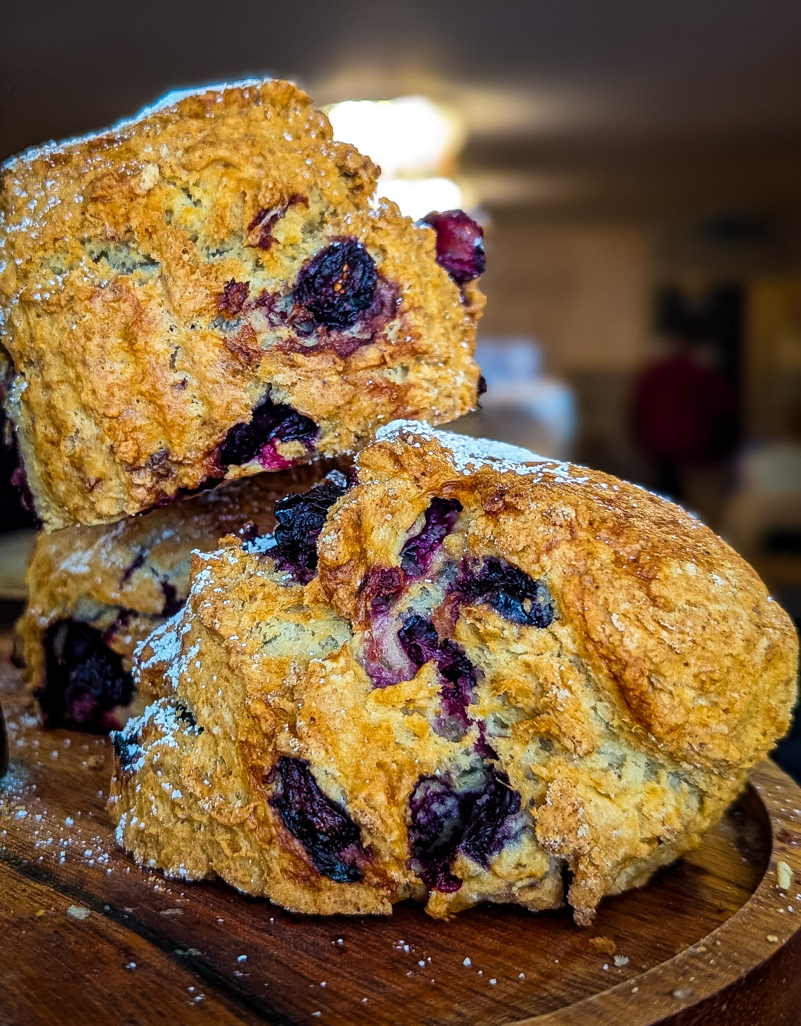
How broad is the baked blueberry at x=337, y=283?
approximately 11 mm

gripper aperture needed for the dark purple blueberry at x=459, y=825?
approximately 16 mm

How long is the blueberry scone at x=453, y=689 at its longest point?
approximately 87 mm

